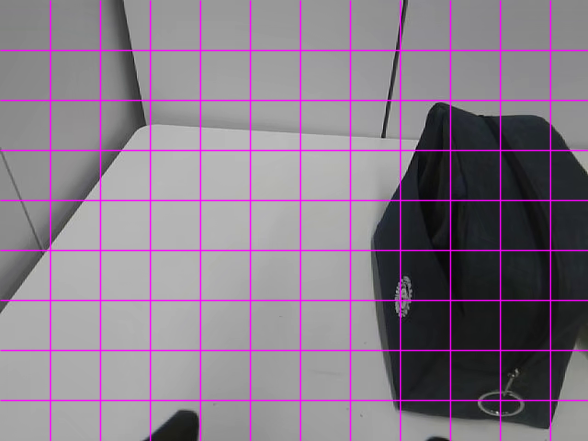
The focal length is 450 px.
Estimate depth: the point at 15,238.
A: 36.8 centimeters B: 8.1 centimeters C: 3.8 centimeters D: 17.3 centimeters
A
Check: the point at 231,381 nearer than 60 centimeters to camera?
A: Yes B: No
A
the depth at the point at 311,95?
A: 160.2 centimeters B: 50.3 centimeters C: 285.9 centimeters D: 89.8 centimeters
B
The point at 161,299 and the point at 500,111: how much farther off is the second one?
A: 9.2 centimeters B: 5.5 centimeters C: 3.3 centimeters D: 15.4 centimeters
D
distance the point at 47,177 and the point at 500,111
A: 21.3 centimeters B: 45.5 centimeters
B
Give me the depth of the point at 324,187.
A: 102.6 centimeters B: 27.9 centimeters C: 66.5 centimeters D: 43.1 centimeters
D
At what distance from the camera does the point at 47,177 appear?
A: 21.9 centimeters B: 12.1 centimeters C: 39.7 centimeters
C
